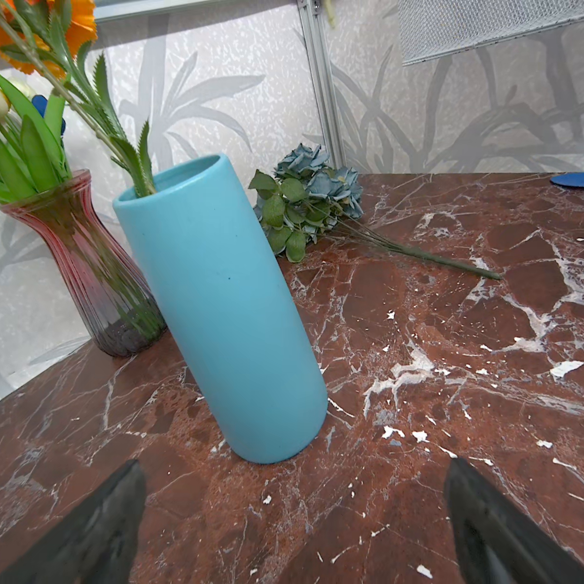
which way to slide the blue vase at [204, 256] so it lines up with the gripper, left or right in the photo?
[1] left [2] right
2
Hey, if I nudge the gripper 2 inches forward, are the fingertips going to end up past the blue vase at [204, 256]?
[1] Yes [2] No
2
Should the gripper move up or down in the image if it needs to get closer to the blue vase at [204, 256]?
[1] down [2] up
2
